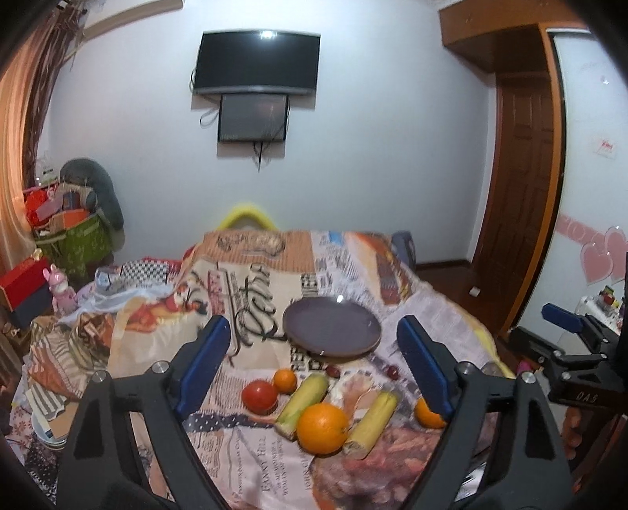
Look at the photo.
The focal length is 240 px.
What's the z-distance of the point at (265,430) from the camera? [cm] It's roughly 24.9 centimetres from the lens.
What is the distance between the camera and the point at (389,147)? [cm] The point at (389,147) sits about 153.0 centimetres away.
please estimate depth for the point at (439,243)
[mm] About 2008 millimetres from the camera.
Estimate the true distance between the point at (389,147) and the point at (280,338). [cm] roughly 154.1 centimetres
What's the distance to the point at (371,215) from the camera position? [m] About 1.709 metres from the camera.
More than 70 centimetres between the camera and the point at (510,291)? yes
